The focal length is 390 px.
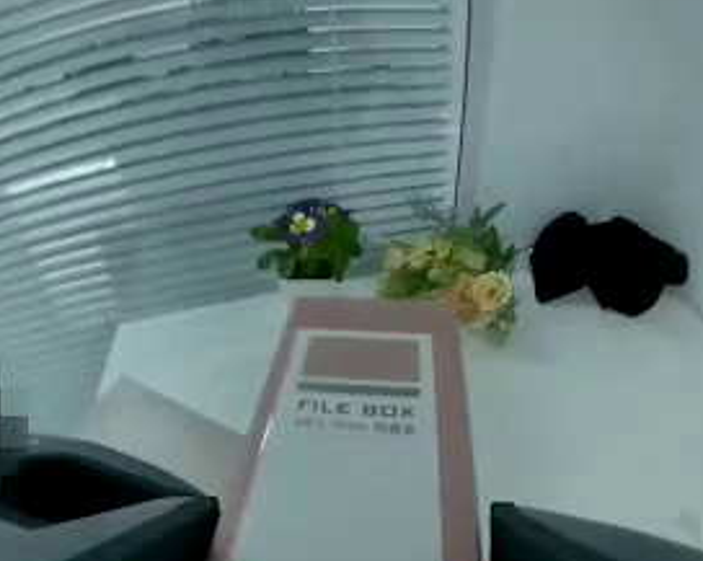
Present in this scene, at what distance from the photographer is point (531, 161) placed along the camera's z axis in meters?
0.519

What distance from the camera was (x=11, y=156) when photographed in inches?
14.67

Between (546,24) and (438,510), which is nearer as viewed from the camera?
(438,510)

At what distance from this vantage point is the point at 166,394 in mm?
398

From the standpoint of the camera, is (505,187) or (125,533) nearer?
(125,533)

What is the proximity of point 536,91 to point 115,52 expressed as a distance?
502 millimetres

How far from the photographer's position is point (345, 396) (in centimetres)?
9.7

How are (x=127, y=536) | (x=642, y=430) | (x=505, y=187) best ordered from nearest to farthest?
(x=127, y=536) < (x=642, y=430) < (x=505, y=187)

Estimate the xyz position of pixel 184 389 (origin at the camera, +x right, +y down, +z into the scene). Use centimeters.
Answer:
(-18.4, 11.8, 40.2)

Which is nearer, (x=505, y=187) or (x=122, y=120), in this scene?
(x=122, y=120)

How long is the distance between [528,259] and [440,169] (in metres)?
0.194

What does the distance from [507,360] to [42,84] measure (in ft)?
1.996

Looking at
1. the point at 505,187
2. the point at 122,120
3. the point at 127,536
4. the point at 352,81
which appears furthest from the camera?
the point at 505,187

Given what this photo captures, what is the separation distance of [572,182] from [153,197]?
59.3cm

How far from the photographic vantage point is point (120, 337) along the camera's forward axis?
1.573ft

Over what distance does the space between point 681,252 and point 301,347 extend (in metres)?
0.620

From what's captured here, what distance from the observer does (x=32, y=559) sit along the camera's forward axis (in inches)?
1.64

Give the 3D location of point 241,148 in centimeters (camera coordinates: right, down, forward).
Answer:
(-13.3, -16.1, 45.8)

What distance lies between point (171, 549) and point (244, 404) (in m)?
0.339

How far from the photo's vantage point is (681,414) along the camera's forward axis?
336 mm

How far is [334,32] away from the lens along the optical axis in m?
0.417

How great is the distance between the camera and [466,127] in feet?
1.573

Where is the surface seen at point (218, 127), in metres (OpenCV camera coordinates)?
(-0.156, -0.182, 0.438)
